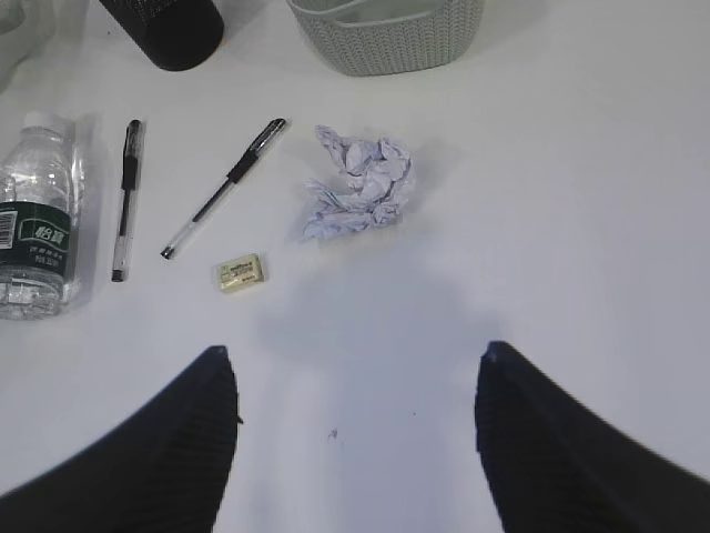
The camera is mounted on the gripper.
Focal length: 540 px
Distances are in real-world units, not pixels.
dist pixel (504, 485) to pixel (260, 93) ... 43.6 centimetres.
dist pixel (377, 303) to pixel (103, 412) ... 22.5 centimetres.
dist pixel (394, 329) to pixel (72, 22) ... 46.9 centimetres.
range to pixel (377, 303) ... 39.5 centimetres.
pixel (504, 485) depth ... 10.2 centimetres.
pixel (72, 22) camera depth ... 56.9 centimetres.
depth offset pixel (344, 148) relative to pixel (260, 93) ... -7.1 centimetres.
